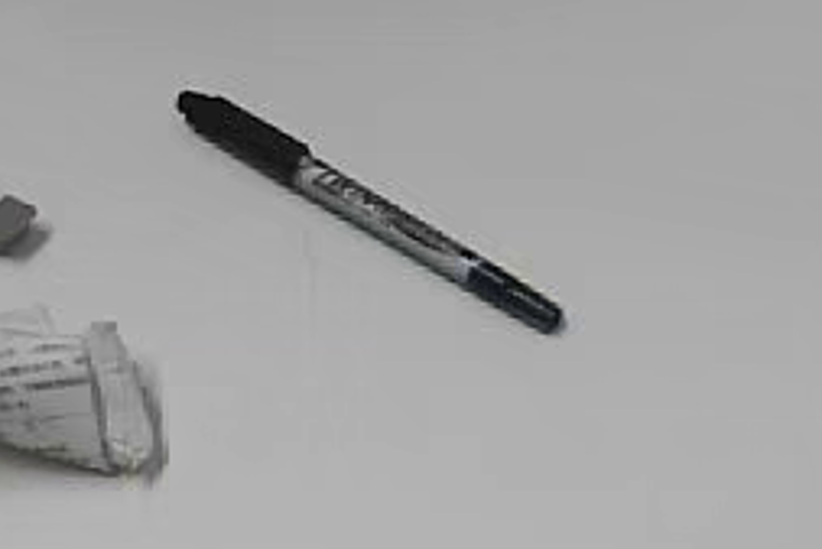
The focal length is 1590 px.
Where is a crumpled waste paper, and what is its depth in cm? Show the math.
Pixel: (17, 384)
Endpoints: (6, 449), (26, 314)
Size in the image = sqrt((26 - 6)**2 + (449 - 314)**2) = 136 px
Actual size ~ 3.4 cm
Distance = focal length * actual size / size in the image = 1590 * 3.4 / 136 = 39.8 cm
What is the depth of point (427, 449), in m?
0.412
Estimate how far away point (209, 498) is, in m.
0.401
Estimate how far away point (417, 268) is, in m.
0.449
